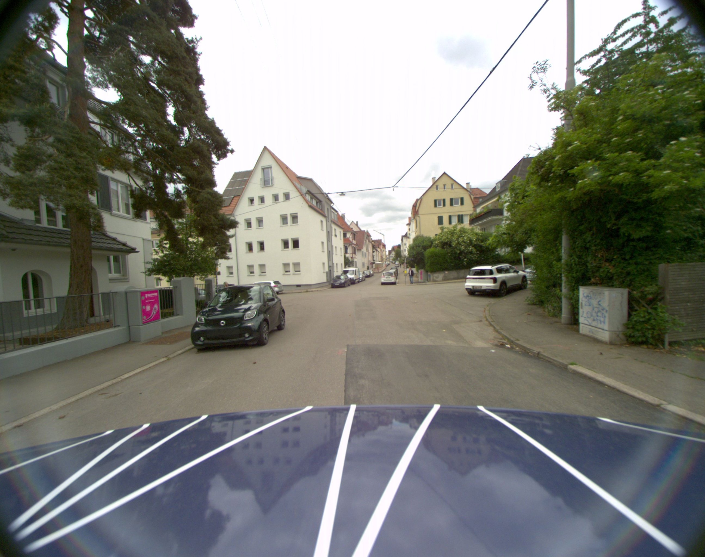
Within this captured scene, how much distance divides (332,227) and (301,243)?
10.4 m

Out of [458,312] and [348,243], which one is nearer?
[458,312]

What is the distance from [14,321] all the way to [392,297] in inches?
569

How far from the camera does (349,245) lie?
50.9m

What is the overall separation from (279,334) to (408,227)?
66510mm

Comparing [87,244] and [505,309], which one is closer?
[87,244]

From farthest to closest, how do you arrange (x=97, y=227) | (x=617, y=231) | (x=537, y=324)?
1. (x=537, y=324)
2. (x=97, y=227)
3. (x=617, y=231)

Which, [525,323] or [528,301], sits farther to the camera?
[528,301]

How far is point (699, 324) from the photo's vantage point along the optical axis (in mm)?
4574

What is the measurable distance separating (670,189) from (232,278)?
33.9 meters

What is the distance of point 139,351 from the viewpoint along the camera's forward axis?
633 centimetres

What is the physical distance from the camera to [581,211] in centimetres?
550

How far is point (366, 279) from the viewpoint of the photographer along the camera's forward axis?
4249 centimetres

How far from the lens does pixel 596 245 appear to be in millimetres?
5243

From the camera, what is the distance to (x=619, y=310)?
488 centimetres

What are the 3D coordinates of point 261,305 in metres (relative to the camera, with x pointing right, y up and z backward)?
(-2.40, -0.63, -6.42)

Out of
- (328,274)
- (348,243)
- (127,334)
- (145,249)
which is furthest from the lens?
(348,243)

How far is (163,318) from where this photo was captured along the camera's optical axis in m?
8.64

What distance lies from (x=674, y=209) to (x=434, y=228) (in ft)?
140

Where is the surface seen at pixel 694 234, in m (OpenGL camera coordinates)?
(5.97, 0.82, -4.34)

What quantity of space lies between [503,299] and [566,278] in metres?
7.10

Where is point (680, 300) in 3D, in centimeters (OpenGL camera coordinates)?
(588, -35, -446)

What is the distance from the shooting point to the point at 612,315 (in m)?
4.90
